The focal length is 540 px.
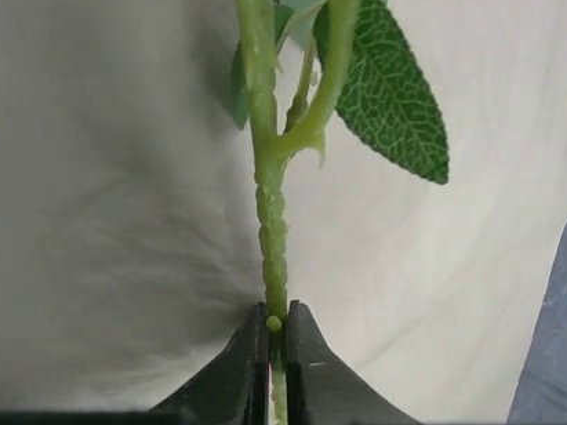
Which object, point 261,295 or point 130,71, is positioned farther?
point 261,295

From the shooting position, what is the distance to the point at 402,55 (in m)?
0.114

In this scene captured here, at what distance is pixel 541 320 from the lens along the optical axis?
39.4 centimetres

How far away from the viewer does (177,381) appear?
138mm

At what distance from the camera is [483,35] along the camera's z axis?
0.164 m

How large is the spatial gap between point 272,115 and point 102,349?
0.209 ft

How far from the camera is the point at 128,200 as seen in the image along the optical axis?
110 mm

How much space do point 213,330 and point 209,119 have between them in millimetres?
56

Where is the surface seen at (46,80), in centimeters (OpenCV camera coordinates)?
(-4.0, -2.2, 9.2)

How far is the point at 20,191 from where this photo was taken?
0.095 metres

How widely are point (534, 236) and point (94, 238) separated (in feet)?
0.792

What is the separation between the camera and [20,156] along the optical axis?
9.3cm

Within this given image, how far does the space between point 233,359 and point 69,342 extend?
3.7cm

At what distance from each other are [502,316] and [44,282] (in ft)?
0.865

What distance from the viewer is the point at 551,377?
0.498 m

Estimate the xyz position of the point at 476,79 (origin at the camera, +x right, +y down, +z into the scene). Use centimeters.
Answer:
(6.0, -4.1, 17.0)

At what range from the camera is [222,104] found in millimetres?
119

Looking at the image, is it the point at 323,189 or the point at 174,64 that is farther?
the point at 323,189

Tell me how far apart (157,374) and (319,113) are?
76mm

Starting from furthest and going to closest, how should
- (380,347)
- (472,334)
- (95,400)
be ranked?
1. (472,334)
2. (380,347)
3. (95,400)

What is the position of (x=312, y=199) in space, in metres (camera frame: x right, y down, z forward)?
(0.008, -0.003, 0.146)

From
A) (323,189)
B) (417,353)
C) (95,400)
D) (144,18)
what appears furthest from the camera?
(417,353)

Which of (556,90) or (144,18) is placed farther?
(556,90)
